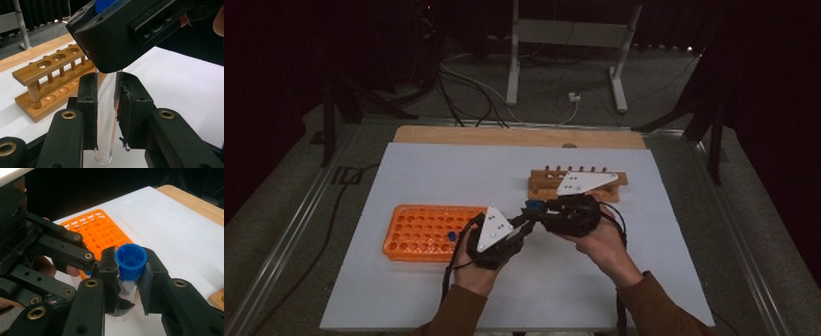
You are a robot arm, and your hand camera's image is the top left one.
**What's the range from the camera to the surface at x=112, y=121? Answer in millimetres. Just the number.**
90

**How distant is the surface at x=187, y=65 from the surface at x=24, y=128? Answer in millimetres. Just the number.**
385

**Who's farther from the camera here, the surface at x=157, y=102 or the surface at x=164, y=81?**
surface at x=164, y=81

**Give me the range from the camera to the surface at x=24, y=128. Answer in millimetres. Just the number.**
266

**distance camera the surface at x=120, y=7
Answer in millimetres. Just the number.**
66

